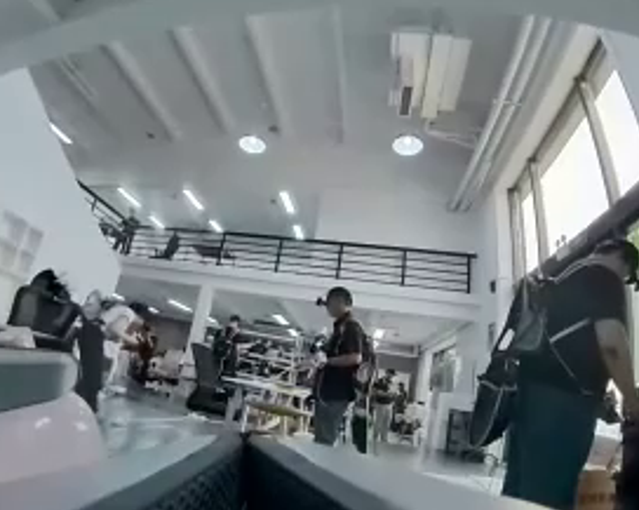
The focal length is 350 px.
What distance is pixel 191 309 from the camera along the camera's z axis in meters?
7.009

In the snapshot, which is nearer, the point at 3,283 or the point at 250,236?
the point at 3,283

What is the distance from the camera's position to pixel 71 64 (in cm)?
549.7

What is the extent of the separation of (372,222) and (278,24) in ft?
14.511

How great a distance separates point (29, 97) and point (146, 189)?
484.3cm

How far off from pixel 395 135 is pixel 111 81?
237.84 inches

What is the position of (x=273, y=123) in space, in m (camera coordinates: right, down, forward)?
(-0.949, -2.908, 7.473)

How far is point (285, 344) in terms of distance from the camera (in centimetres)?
733.9

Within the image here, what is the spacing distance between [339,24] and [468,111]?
9.187 feet

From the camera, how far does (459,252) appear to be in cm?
749.3

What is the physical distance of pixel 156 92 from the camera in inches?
257.72

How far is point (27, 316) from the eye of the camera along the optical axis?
5.357 ft

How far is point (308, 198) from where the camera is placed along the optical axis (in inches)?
315.00

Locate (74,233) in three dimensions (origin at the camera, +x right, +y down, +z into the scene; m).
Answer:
(-3.524, -0.314, 4.331)

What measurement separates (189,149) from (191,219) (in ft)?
5.898

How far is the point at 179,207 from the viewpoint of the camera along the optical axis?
7.954 metres

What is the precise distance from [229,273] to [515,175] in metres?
5.884

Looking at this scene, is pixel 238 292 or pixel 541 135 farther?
pixel 238 292

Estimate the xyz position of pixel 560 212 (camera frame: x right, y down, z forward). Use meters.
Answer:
(3.482, -0.593, 4.771)

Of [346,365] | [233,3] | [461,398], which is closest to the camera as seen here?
[233,3]

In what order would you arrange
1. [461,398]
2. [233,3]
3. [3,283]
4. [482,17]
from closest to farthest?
[233,3] → [3,283] → [482,17] → [461,398]

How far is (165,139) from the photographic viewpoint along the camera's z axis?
26.245ft

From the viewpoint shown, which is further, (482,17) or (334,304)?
(482,17)
